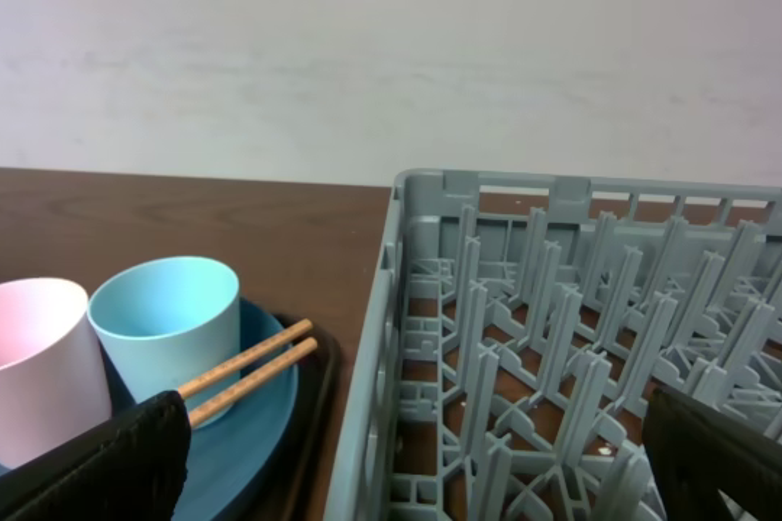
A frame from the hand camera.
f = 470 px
Input: To keep clear of the pink cup @ (28, 398), should the operator jog the gripper to the right or left, as seen in the camera image?
Output: right
Input: Which way should the blue plate @ (233, 443) slide to get closer to the centre of the photo, right or left?
Output: right
Input: To push the blue plate @ (233, 443) off the nearer of the photo's left and right edges, which side of it do I poke, right or left?
Output: right
